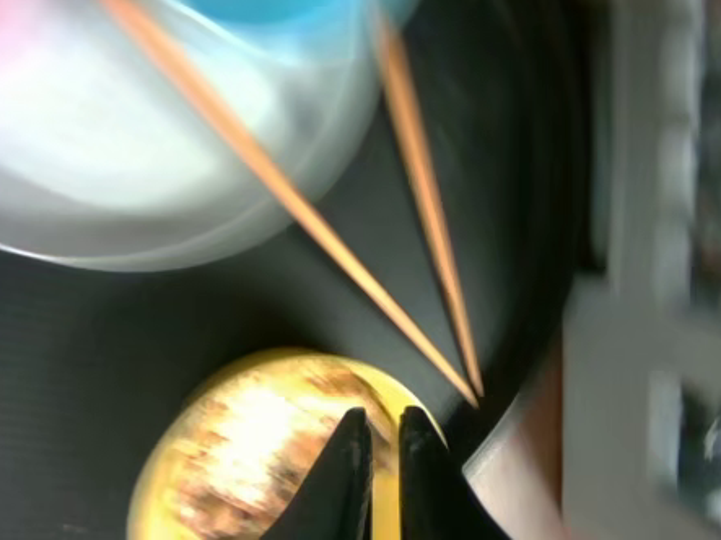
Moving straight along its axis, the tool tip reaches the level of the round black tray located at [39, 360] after 92 millimetres.
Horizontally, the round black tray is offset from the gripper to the left.
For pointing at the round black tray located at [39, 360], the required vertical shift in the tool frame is down.
